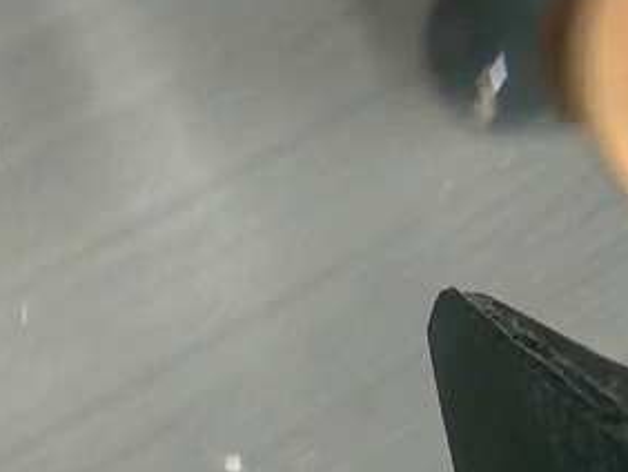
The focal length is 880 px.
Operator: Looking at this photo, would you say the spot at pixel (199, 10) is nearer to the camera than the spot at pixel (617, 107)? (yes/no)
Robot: No
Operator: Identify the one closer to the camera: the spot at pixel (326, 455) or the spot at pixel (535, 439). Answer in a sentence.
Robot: The spot at pixel (326, 455) and the spot at pixel (535, 439) differ in depth, and the closer of them is the spot at pixel (535, 439).
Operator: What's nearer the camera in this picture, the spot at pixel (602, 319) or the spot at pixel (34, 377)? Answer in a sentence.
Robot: In this photo, of the spot at pixel (602, 319) and the spot at pixel (34, 377), the one closer to the camera is the spot at pixel (34, 377).
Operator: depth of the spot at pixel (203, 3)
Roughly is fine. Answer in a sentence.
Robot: The camera depth at the spot at pixel (203, 3) is 37 centimeters.
